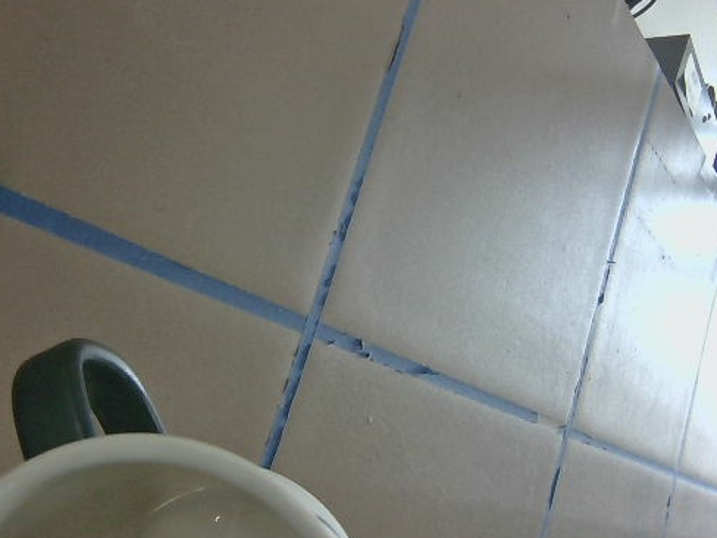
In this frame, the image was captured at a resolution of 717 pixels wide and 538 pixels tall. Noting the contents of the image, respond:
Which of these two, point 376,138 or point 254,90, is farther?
point 376,138

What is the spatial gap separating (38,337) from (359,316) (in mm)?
203

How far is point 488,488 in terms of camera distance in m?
0.581

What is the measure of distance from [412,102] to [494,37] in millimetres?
110

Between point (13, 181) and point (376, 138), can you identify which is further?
point (376, 138)

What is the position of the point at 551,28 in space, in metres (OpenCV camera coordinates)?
(0.158, -0.197, 0.568)

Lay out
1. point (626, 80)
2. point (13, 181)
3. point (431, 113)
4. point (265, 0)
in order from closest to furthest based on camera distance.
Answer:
point (13, 181)
point (265, 0)
point (431, 113)
point (626, 80)

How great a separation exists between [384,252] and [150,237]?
171 millimetres

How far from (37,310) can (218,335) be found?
3.76 inches

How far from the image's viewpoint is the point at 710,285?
1012mm

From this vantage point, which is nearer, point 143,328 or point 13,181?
point 13,181

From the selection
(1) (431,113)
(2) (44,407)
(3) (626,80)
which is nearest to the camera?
(2) (44,407)

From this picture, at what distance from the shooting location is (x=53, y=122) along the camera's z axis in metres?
0.266

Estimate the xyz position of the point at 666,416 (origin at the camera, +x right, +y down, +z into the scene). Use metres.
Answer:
(0.404, 0.194, 0.929)

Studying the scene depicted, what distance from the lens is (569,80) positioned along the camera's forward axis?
60.2cm

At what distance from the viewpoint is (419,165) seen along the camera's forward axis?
0.454 metres

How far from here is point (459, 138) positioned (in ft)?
1.596

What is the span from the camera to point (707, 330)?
40.66 inches

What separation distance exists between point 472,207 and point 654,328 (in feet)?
1.484

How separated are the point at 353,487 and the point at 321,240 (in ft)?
0.545

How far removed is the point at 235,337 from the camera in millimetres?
353

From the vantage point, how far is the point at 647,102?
29.48 inches

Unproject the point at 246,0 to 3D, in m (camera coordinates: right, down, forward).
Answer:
(-0.055, -0.132, 0.331)
